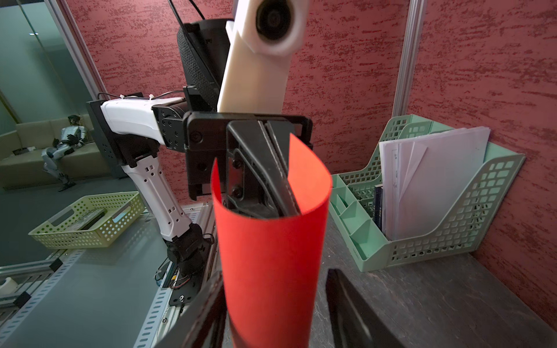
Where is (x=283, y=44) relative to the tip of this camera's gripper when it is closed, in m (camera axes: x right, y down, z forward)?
(0.004, -0.117, 0.015)

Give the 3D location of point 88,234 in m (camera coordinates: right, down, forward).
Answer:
(-0.631, 0.202, 0.657)

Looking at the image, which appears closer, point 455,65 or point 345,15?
point 455,65

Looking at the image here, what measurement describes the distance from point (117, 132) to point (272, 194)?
0.41 meters

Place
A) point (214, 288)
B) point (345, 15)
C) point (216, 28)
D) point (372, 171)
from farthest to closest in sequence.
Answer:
point (372, 171)
point (345, 15)
point (216, 28)
point (214, 288)

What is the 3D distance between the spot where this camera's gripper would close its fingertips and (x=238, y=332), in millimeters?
27

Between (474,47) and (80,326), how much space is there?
114.8 centimetres

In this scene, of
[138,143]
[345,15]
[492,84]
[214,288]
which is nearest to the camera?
[214,288]

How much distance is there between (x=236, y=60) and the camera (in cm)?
12.1

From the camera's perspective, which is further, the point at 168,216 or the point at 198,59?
the point at 168,216

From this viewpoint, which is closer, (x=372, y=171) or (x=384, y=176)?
(x=384, y=176)

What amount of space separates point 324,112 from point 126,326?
0.81 meters

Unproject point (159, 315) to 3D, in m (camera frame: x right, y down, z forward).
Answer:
(-0.285, 0.332, 0.479)

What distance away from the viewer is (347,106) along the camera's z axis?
723 millimetres

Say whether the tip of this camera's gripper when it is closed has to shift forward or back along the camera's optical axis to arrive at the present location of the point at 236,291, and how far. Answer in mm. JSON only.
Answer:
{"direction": "back", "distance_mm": 30}

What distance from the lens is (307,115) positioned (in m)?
0.73

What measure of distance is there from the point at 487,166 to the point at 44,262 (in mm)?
1252

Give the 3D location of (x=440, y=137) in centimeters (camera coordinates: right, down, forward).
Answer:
(38.2, -7.0, 44.9)

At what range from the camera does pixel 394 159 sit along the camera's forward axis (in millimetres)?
465

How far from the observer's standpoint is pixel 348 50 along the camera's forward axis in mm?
642

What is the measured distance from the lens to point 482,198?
1.462ft

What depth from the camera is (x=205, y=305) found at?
0.07m

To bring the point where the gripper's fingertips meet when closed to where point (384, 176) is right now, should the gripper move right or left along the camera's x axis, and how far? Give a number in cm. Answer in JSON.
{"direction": "right", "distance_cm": 26.8}

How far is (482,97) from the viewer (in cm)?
46.6

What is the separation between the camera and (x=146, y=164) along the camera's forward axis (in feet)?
1.40

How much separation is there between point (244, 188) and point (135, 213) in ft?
2.81

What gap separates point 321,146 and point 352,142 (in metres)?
0.13
